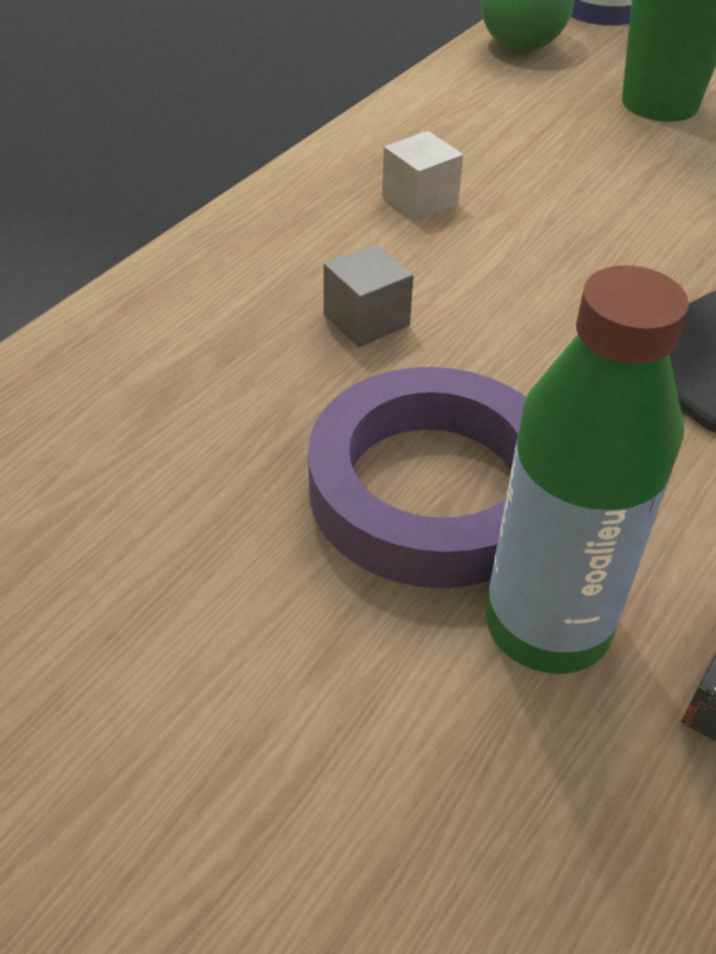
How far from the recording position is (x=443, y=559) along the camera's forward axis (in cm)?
41.0

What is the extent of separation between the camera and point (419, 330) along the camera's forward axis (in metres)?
0.54

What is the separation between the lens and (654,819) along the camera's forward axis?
357 mm

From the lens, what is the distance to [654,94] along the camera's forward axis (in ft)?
2.25

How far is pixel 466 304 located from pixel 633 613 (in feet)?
0.69

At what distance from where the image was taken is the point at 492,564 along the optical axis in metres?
0.42

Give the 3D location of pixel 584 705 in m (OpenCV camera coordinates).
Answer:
(0.085, 0.086, 0.387)

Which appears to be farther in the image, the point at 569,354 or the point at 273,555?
the point at 273,555

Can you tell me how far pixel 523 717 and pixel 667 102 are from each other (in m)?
0.48

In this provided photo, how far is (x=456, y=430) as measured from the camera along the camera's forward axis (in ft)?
1.59

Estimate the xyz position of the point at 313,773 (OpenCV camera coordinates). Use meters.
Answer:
(-0.016, 0.106, 0.366)

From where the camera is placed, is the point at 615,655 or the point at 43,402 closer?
the point at 615,655

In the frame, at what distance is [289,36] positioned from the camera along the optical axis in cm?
235.6

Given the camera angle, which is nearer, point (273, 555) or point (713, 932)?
point (713, 932)

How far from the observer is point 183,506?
0.45 meters

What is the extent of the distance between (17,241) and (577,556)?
163.8cm

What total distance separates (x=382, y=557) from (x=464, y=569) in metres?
0.03
